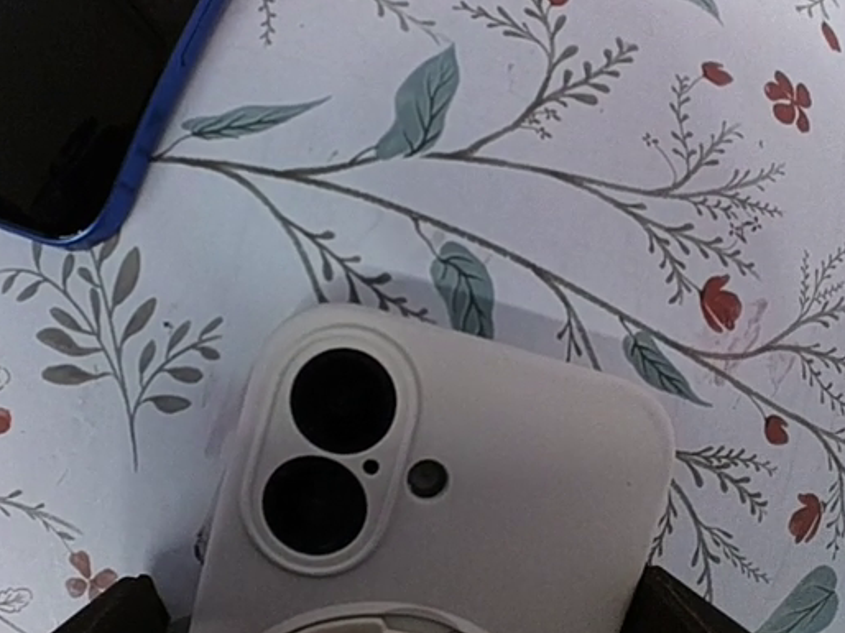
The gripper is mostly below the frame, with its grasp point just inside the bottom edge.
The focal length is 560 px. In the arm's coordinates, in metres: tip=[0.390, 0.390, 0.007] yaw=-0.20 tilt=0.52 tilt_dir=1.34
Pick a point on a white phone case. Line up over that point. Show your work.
White phone case: pixel (472, 607)
Spot straight below the gripper: (389, 614)
Error right in the picture ≈ 0.013 m
Error up in the picture ≈ 0.005 m
Picture right, in the arm's axes = (cos(yaw), sin(yaw)) = (cos(-0.20), sin(-0.20)) = (0.980, -0.199)
Picture up, in the arm's axes = (-sin(yaw), cos(yaw)) = (0.199, 0.980)
Move = error right × picture right + error up × picture up = 0.013 × (0.980, -0.199) + 0.005 × (0.199, 0.980) = (0.014, 0.002) m
Goal = tip + move = (0.390, 0.390) + (0.014, 0.002) = (0.404, 0.392) m
Distance to move = √(0.014² + 0.002²) = 0.014 m
Already lined up (within 0.02 m)? 0.014 < 0.02, so yes
